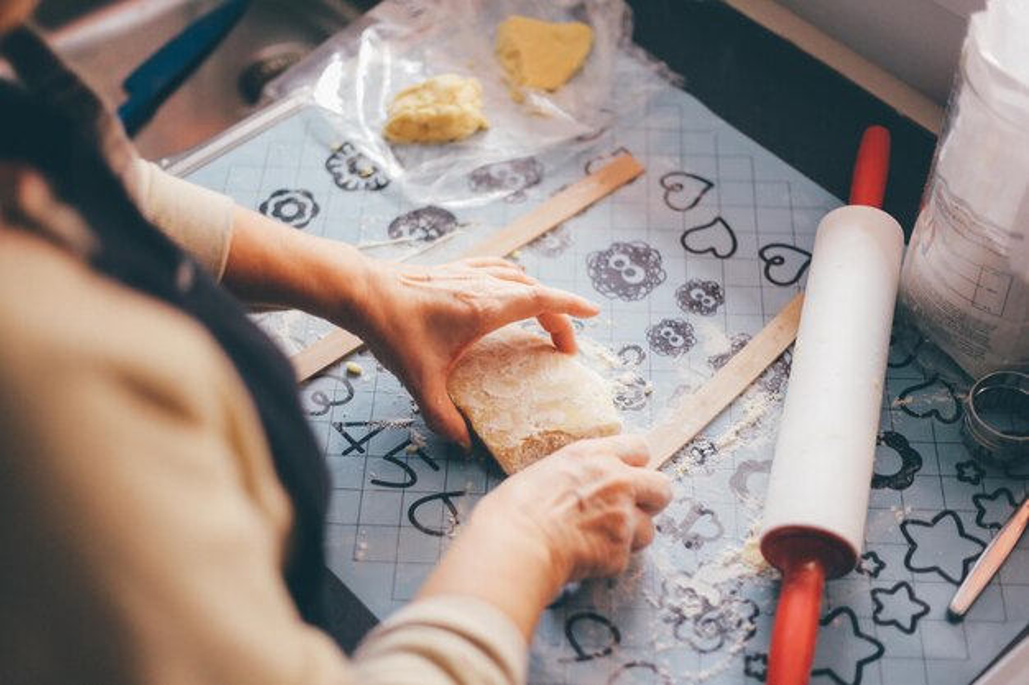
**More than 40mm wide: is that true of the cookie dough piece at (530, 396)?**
yes

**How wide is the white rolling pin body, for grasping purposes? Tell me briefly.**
The white rolling pin body: about 56mm.

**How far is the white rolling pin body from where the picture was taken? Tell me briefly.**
Roughly 999mm from the viewpoint.

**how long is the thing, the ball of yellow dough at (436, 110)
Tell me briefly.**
Looks like 73mm.

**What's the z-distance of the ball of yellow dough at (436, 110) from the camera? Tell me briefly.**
About 1206mm.

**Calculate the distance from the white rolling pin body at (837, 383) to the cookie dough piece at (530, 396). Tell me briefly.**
Roughly 194mm.

